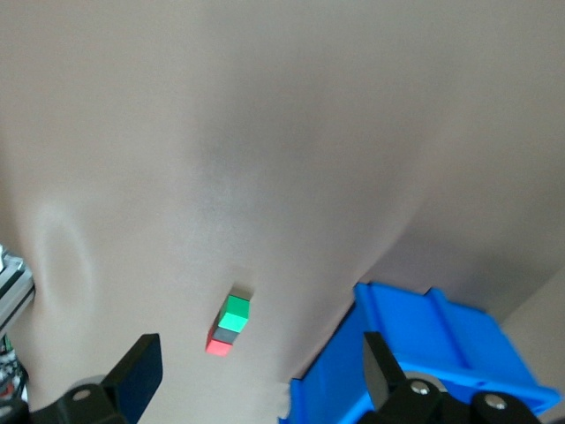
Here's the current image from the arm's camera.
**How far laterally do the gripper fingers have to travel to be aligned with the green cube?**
2.4 inches to the left.

